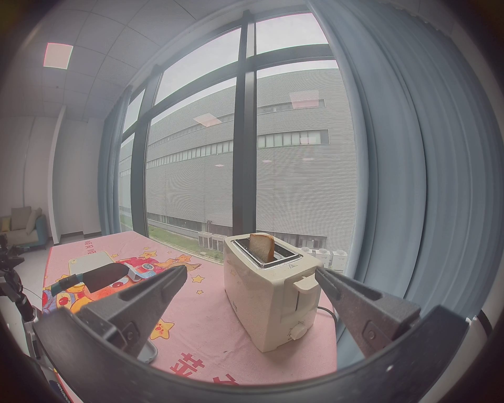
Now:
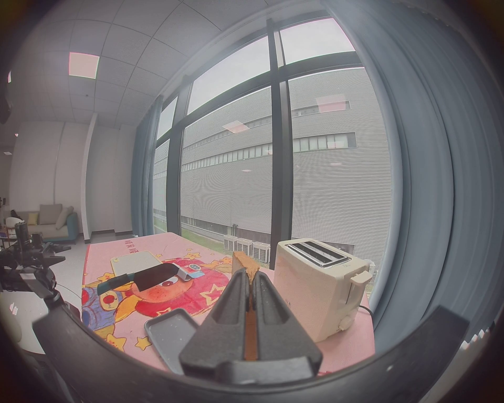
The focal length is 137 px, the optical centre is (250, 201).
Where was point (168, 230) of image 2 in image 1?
[133, 228]
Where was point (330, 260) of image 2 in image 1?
[275, 259]
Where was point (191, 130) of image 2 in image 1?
[157, 122]
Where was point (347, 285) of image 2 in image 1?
[291, 290]
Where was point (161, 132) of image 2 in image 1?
[126, 125]
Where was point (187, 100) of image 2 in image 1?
[155, 91]
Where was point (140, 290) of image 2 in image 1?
[91, 291]
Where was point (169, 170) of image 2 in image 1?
[134, 165]
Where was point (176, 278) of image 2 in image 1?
[126, 278]
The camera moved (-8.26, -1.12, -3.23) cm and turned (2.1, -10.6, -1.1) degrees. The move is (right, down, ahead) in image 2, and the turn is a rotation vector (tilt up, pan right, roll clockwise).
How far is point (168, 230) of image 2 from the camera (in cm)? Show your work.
Match in image 1: (133, 228)
Lens distortion: too large to triangulate
Depth ~ 159.6 cm
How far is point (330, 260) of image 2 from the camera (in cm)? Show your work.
Match in image 1: (275, 259)
Lens distortion: too large to triangulate
Depth ~ 24.2 cm
